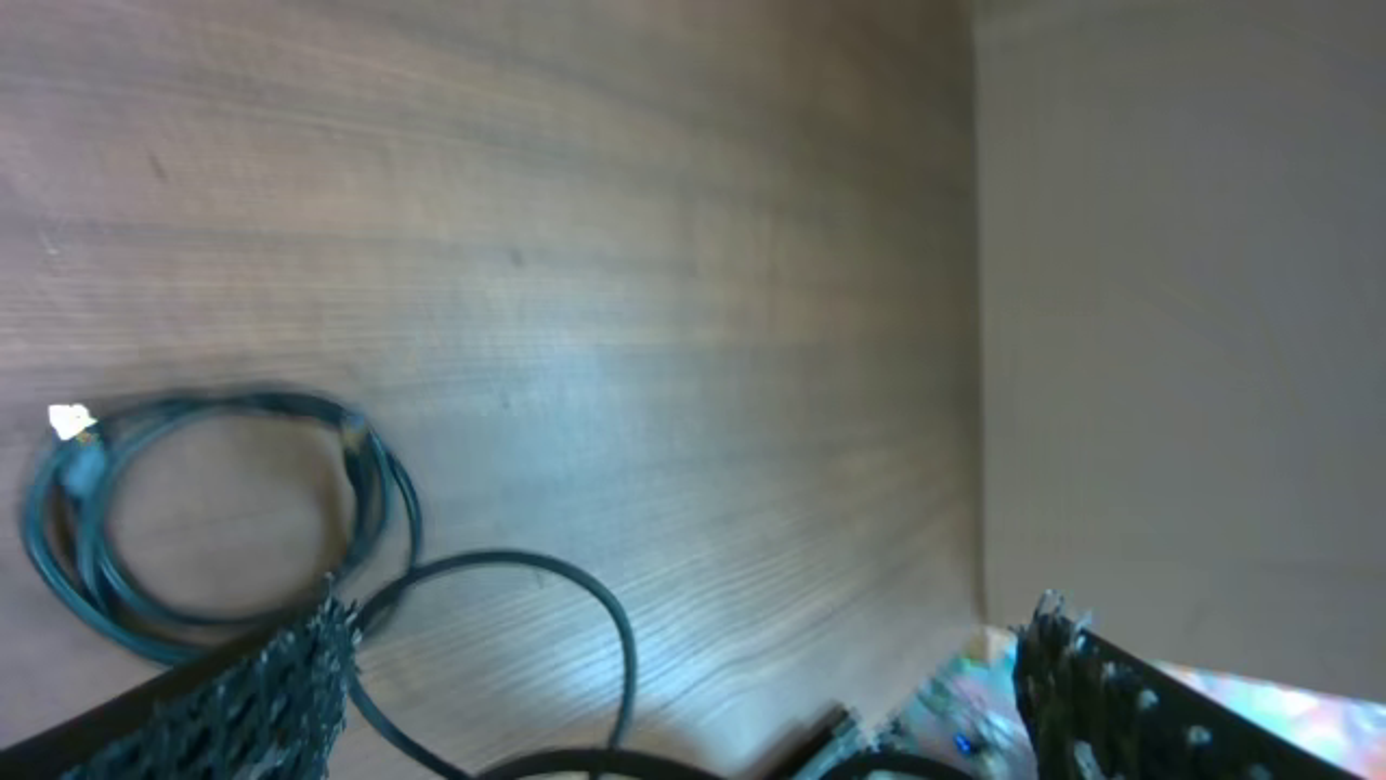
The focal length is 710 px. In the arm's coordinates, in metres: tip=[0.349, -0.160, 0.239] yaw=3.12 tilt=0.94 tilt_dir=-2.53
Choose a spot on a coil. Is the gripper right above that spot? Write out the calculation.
Coil: at (195, 510)
Going straight down, the gripper lands at: (196, 492)
Offset right in the image: about 0.000 m
Offset up in the image: about -0.007 m
Image right, in the arm's axes = (cos(yaw), sin(yaw)) = (cos(3.12), sin(3.12)) = (-1.000, 0.022)
Image up, in the arm's axes = (-sin(yaw), cos(yaw)) = (-0.022, -1.000)
Move = offset right * image right + offset up * image up = 0.000 * (-1.000, 0.022) + (-0.007) * (-0.022, -1.000) = (0.000, 0.007) m
Target = tip + move = (0.349, -0.160) + (0.000, 0.007) = (0.349, -0.153) m
Length of the move = sqrt(0.000^2 + 0.007^2) = 0.007 m
Lined up (within 0.02 m)? 0.007 < 0.02, so yes
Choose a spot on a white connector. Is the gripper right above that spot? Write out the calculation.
White connector: at (70, 423)
Going straight down, the gripper lands at: (196, 492)
Offset right in the image: about -0.038 m
Offset up in the image: about 0.026 m
Image right, in the arm's axes = (cos(yaw), sin(yaw)) = (cos(3.12), sin(3.12)) = (-1.000, 0.022)
Image up, in the arm's axes = (-sin(yaw), cos(yaw)) = (-0.022, -1.000)
Move = offset right * image right + offset up * image up = -0.038 * (-1.000, 0.022) + 0.026 * (-0.022, -1.000) = (0.037, -0.027) m
Target = tip + move = (0.349, -0.160) + (0.037, -0.027) = (0.386, -0.187) m
Length of the move = sqrt(0.037^2 + (-0.027)^2) = 0.046 m
Lined up (within 0.02 m)? 0.046 >= 0.02, so no
